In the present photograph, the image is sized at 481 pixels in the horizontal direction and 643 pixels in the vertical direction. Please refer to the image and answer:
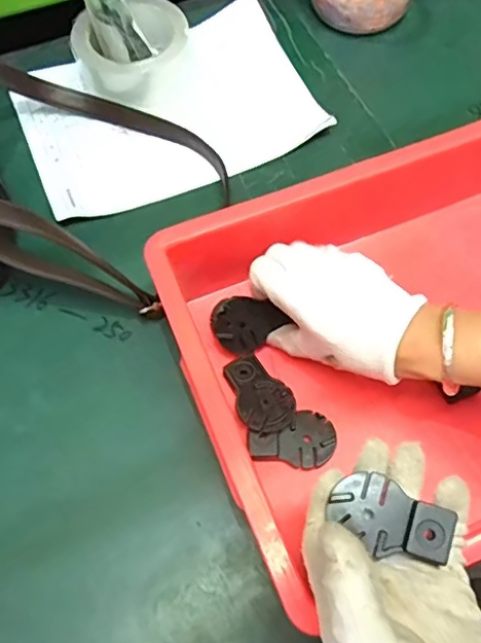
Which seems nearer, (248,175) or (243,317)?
(243,317)

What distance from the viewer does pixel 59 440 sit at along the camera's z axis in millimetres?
425

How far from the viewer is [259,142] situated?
0.55 m

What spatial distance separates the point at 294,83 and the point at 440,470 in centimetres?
38.7

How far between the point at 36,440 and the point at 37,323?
3.79 inches

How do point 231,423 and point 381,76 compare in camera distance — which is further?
point 381,76

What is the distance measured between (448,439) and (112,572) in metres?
0.25

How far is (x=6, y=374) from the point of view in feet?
1.48

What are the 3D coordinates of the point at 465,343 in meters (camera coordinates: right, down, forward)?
(0.136, 0.013, 0.352)

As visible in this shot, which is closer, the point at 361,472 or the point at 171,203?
the point at 361,472

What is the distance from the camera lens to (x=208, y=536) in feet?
1.30

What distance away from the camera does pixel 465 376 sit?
349mm

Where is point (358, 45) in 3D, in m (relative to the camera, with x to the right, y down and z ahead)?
(0.118, -0.276, 0.595)

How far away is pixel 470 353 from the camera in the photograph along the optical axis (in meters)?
0.35

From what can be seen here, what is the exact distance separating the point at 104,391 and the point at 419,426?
0.24 meters

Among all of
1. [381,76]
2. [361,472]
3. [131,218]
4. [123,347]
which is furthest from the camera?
[381,76]

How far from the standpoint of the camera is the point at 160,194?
0.52 m

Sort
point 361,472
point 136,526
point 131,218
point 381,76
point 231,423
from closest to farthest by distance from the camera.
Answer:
point 361,472 → point 231,423 → point 136,526 → point 131,218 → point 381,76

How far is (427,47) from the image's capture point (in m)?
0.60

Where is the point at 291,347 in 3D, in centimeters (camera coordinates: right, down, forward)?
(3.7, 1.9, 42.6)

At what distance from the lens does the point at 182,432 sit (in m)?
0.43

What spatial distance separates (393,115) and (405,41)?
0.11 meters

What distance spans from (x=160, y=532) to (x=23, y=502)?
0.10 m
